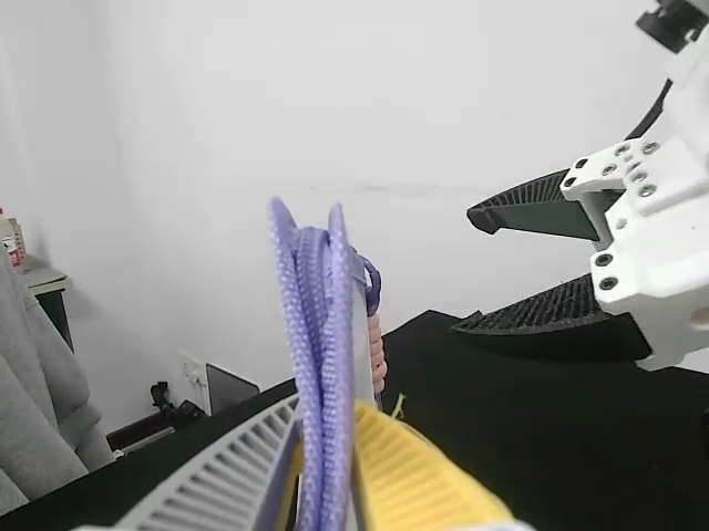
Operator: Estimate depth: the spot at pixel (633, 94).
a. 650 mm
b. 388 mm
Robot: a
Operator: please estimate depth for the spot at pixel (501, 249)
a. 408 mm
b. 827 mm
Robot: b
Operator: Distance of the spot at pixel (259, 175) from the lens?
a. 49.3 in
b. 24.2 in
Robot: a
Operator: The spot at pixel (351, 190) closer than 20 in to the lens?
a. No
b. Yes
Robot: a
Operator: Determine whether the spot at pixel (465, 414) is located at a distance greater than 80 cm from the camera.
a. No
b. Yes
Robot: a
